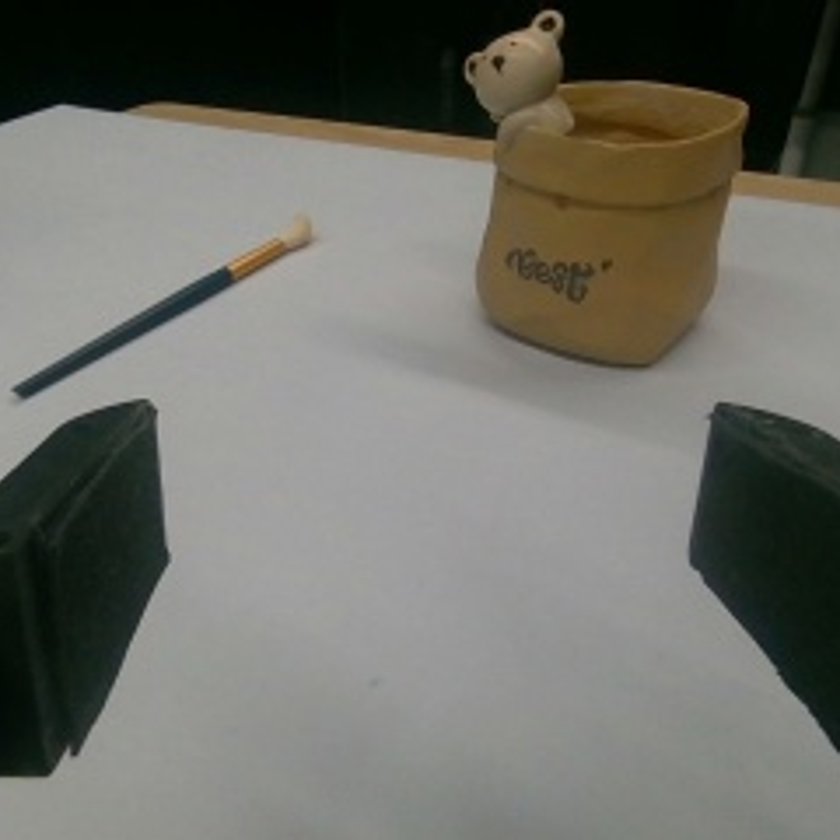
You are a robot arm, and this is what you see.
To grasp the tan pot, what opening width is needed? 7.1cm
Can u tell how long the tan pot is 10.1cm
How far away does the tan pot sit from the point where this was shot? 23.9cm
